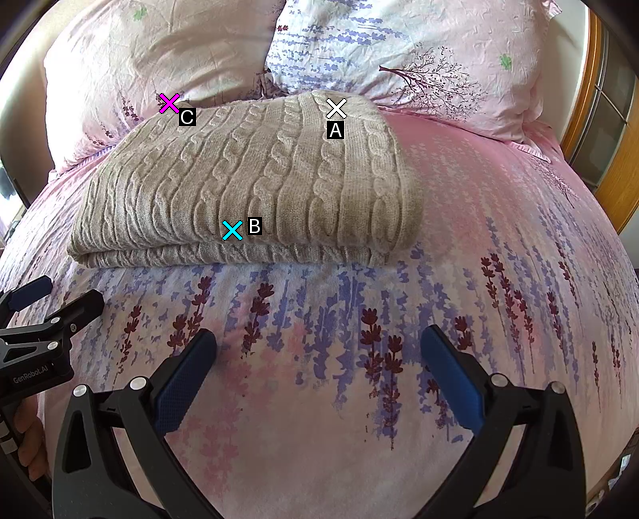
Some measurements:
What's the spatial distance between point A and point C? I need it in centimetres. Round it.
Somewhere around 25 cm.
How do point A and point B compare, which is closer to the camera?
Point B is the nearer one.
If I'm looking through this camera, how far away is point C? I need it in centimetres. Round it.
Somewhere near 24 cm.
